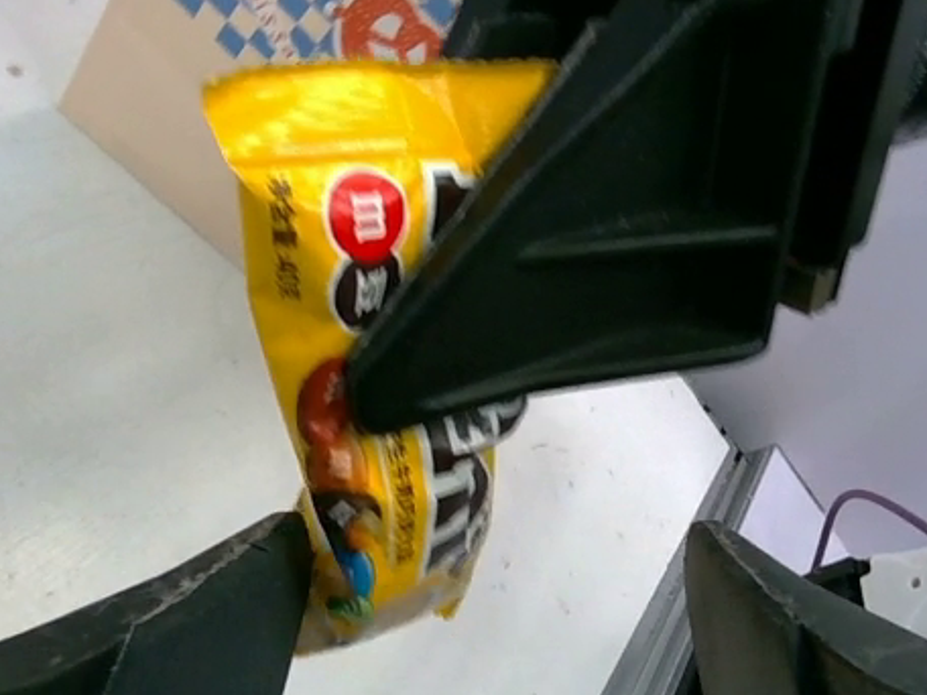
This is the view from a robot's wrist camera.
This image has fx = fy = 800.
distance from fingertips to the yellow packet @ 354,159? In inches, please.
approx. 2.8 inches
